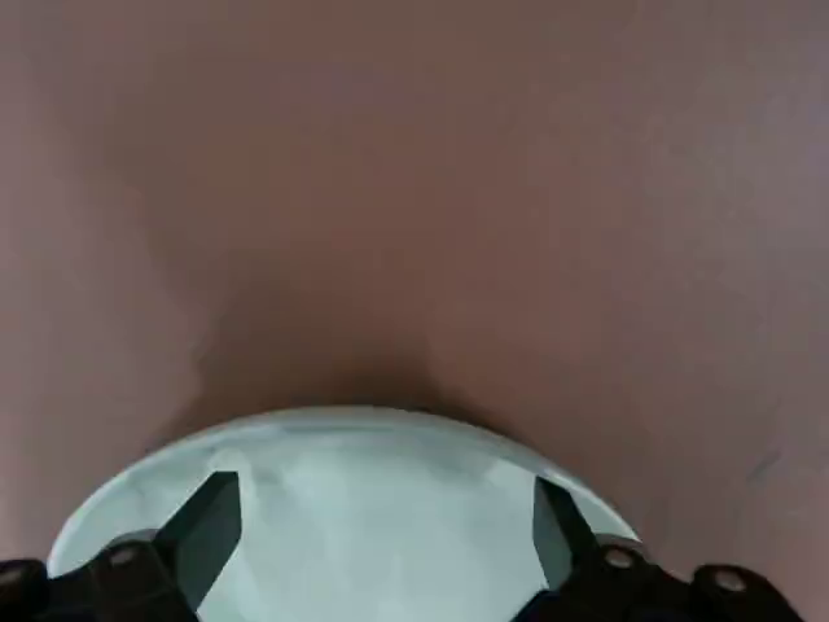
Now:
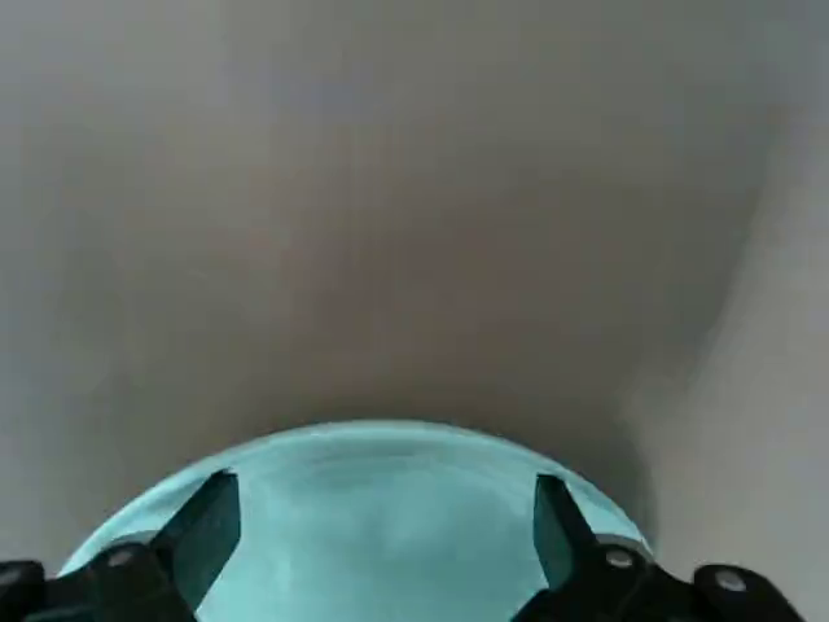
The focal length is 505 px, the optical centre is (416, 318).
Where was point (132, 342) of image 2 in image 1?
out of view
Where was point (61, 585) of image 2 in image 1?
on the gripper
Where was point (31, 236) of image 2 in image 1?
out of view
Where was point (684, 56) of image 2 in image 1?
out of view
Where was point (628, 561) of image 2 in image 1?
on the gripper
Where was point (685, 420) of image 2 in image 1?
out of view
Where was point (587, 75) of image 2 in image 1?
out of view
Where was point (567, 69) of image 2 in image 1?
out of view
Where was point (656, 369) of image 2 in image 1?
out of view
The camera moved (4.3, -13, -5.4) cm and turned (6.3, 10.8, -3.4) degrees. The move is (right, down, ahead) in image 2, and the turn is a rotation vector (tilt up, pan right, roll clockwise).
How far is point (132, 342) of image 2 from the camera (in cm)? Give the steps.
In image 1: out of view, so can't triangulate
Estimated depth ≈ 13.0 cm
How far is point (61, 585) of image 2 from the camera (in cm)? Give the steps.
In image 1: it moves with the camera, so can't triangulate
Estimated depth ≈ 9.7 cm
